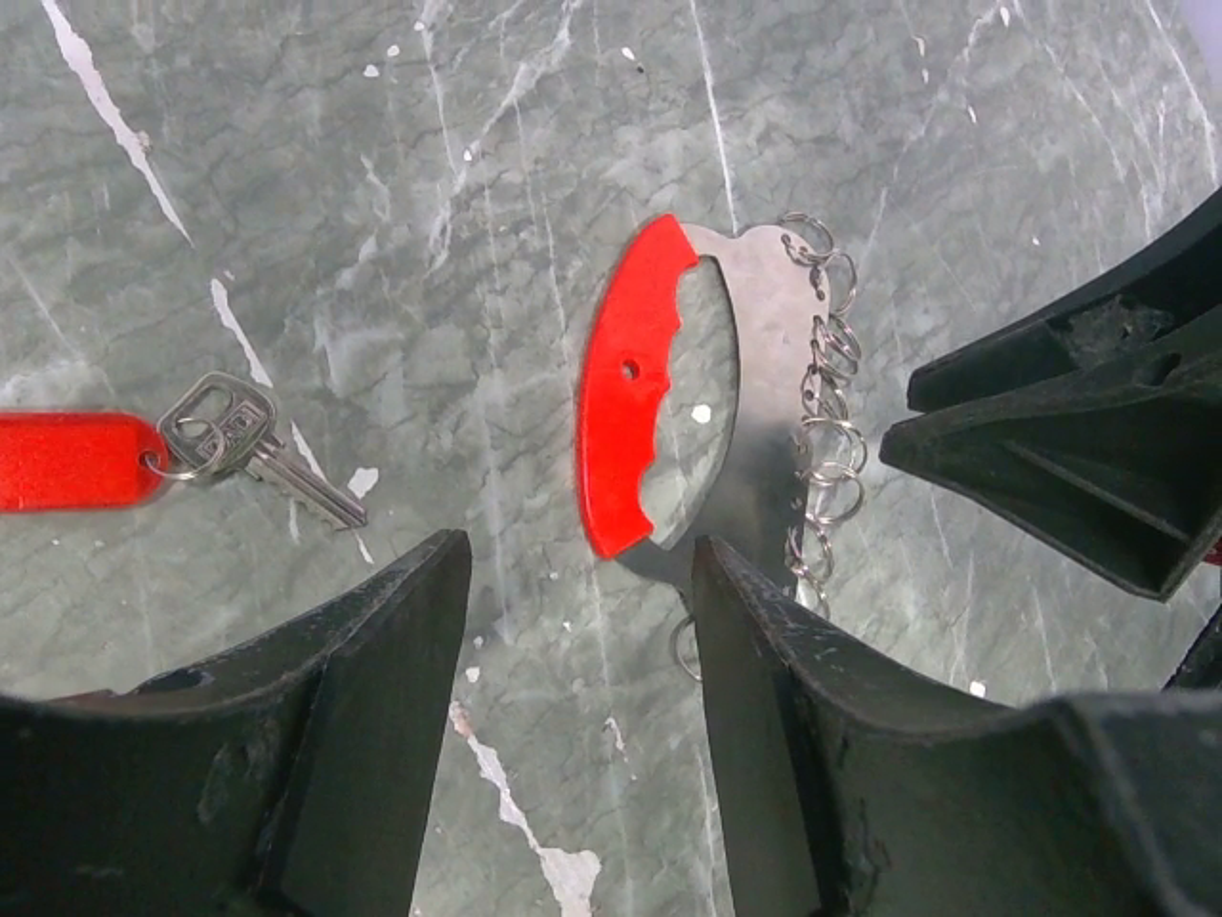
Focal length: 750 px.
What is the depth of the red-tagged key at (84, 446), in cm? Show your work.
Physical span: about 2.2 cm
Opposite edges: (84, 413), (84, 509)
Apparent span = 509 - 413 = 96 px
Distance = focal length * physical span / apparent span = 750 * 2.2 / 96 = 17.2 cm
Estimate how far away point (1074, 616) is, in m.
0.325
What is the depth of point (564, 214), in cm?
24.0
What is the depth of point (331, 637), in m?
0.091
